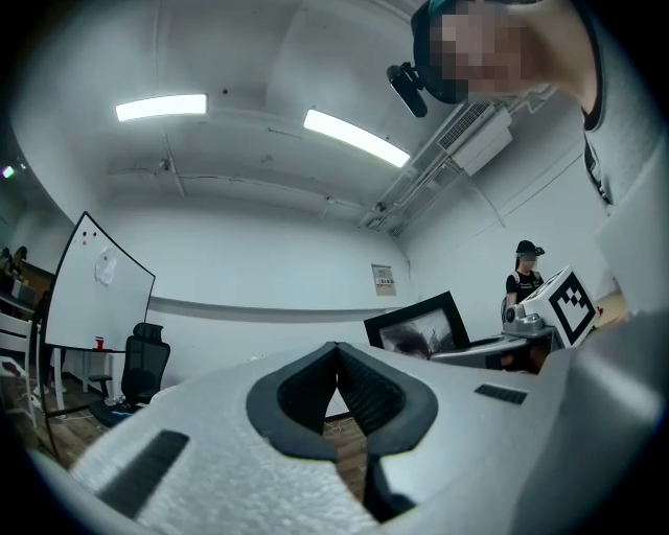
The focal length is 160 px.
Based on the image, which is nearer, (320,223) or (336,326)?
(336,326)

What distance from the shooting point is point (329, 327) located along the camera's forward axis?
1.918 meters

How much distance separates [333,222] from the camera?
255.5 cm

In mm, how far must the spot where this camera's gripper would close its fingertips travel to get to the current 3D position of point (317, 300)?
1846

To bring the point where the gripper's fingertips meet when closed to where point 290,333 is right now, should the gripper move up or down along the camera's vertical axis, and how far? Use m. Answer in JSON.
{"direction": "down", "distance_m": 0.767}

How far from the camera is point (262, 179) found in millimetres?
1855

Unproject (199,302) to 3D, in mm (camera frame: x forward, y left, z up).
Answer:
(1375, 1454, -420)

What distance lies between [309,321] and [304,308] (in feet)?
0.649

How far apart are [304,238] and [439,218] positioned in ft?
7.066

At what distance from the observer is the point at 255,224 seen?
2015mm

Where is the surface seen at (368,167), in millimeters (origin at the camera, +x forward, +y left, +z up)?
(2013, -497, 1373)

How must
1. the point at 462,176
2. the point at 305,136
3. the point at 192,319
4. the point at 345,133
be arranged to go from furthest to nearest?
the point at 462,176 > the point at 305,136 > the point at 192,319 > the point at 345,133

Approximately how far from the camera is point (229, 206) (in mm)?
1965

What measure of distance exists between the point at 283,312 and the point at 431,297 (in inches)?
86.63

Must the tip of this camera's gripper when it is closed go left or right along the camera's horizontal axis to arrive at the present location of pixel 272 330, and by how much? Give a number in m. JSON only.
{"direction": "left", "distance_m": 0.709}

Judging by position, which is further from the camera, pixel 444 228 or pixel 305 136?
pixel 444 228

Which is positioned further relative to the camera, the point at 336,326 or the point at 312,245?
the point at 312,245

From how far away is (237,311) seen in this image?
159.6cm

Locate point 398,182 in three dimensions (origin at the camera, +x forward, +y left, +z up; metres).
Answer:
(2.142, -0.994, 1.245)

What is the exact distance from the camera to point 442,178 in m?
2.072

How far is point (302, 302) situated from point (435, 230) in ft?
7.569

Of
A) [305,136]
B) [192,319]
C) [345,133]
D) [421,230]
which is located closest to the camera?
[345,133]

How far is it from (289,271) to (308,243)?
508 millimetres

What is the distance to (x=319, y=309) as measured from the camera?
6.096 feet

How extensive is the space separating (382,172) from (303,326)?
7.845ft

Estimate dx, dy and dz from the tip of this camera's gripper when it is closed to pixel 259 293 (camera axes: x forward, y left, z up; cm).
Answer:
(157.0, 84.7, -28.1)

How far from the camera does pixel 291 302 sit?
5.813 feet
